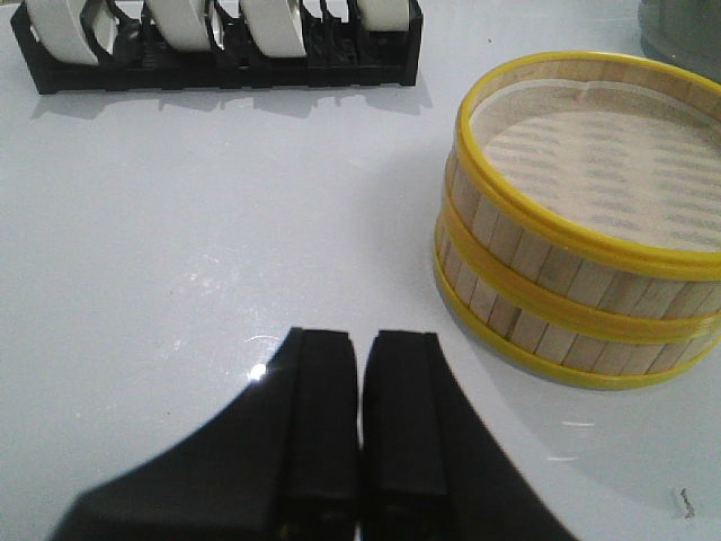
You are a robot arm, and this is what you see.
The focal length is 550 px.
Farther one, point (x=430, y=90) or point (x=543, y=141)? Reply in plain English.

My answer is point (x=430, y=90).

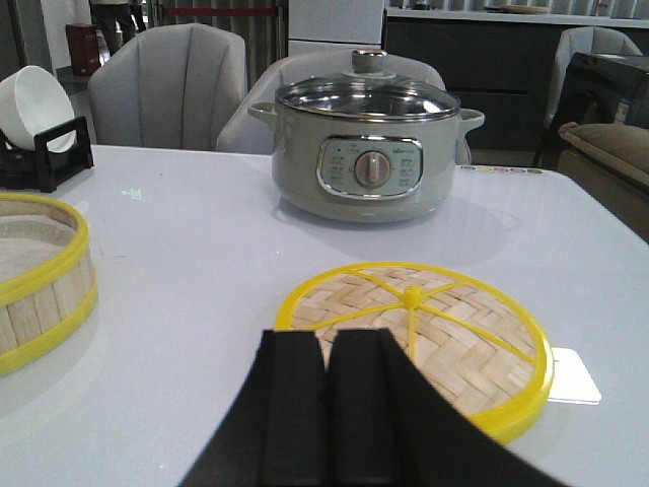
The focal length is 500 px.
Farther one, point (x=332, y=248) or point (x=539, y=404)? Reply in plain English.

My answer is point (x=332, y=248).

